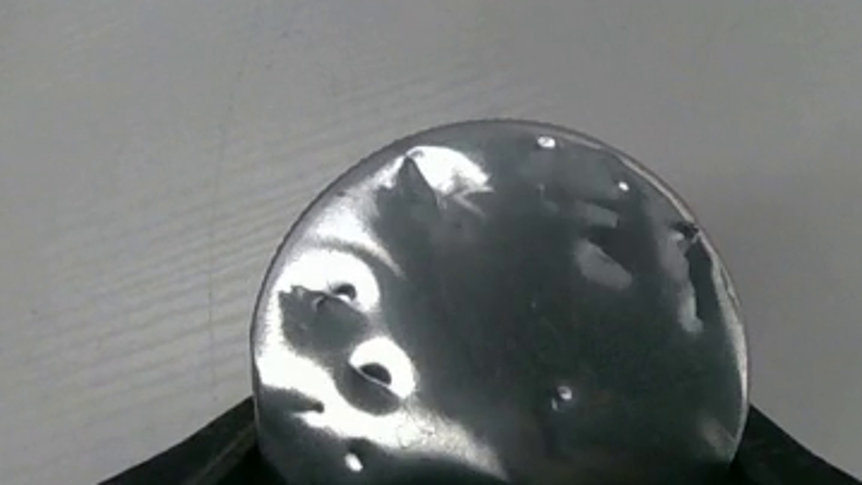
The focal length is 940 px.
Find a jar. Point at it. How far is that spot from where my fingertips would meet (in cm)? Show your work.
Where the fingertips would meet: at (507, 396), depth ≈ 14.9 cm
Jar: at (500, 392), depth ≈ 10.0 cm
Ahead = object depth - fingertip depth = 10.0 - 14.9 = -4.9 cm
Right of the fingertips ≈ 0.1 cm
Down from the fingertips ≈ -0.6 cm
Total distance = √(ahead² + right² + down²) = √((-4.9)² + 0.1² + (-0.6)²) = 4.9 cm
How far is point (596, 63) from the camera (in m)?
0.252
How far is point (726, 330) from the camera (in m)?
0.105
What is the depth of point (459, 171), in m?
0.103
